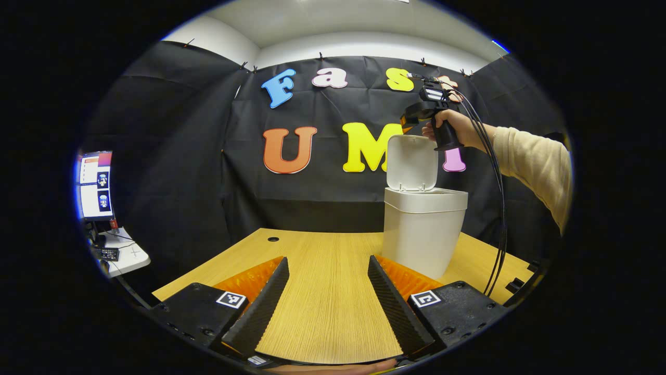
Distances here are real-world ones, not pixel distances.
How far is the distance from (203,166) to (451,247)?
1047 millimetres

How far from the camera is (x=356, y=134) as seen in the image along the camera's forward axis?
0.81m

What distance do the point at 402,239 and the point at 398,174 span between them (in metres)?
0.24

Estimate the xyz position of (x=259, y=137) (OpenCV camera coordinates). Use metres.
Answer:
(-0.390, -0.332, 0.806)

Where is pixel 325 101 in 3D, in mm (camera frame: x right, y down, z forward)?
(-28, -582, 828)

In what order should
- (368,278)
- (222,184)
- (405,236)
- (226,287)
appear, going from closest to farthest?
(226,287)
(405,236)
(368,278)
(222,184)

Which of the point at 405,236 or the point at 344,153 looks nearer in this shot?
the point at 405,236

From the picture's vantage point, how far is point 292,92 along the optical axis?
824 millimetres

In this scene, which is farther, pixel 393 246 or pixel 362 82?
pixel 362 82

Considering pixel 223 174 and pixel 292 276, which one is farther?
pixel 223 174

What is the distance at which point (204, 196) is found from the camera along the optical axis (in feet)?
2.16

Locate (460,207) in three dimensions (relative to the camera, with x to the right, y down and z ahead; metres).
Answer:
(0.287, 0.041, 0.287)

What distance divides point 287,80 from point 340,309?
1.26 m

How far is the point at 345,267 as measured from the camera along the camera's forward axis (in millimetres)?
455

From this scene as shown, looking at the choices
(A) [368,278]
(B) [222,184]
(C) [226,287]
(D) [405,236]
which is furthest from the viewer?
(B) [222,184]

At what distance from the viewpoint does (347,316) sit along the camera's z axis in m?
0.24

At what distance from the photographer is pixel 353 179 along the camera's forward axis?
80.3cm

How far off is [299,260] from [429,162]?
1.808 ft

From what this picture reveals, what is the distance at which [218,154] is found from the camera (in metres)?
0.75

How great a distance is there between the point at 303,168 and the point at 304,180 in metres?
0.07

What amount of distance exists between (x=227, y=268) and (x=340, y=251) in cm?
39.9

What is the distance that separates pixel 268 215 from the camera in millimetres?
796

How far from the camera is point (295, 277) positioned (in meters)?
0.39
